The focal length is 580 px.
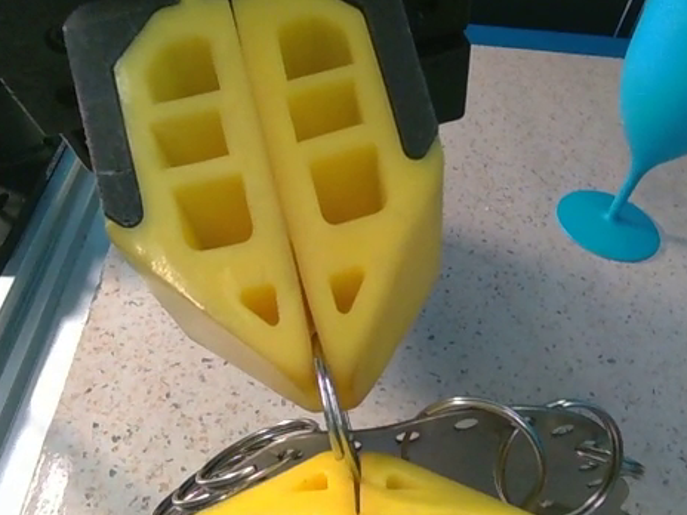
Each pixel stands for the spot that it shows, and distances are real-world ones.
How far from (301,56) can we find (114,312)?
0.26 meters

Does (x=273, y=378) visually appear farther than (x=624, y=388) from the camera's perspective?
No

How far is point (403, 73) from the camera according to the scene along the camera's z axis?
0.09m

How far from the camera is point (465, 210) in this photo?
16.24 inches

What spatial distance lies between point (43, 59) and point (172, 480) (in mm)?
199

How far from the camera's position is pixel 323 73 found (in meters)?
0.09

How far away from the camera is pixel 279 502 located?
2.88 inches

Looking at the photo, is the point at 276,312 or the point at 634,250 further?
the point at 634,250

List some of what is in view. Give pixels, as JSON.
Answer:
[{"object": "keyring", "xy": [333, 404]}]

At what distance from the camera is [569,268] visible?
1.247 ft

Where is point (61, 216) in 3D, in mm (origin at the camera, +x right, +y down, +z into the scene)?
(-181, -26, 372)

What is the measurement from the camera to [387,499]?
7.3cm

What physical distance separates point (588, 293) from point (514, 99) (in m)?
0.24

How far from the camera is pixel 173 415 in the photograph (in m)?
0.28

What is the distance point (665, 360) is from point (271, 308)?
32.3 cm

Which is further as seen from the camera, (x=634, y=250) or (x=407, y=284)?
(x=634, y=250)

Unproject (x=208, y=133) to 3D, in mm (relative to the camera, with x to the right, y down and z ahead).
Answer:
(-21, -19, 92)

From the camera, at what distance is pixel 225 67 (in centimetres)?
9.1
